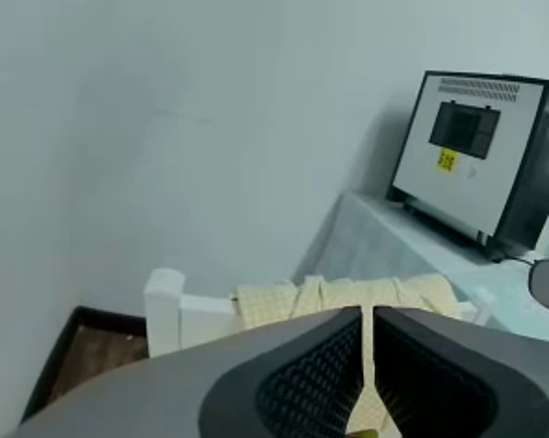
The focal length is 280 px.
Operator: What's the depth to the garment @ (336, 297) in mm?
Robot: ~246 millimeters
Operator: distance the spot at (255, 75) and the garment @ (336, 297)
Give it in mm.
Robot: ~783 millimeters
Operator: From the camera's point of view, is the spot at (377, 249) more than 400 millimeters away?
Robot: yes
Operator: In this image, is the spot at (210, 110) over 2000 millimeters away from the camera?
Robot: no
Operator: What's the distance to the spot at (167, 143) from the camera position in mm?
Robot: ~887 millimeters
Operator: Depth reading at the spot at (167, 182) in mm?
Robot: ~936 millimeters
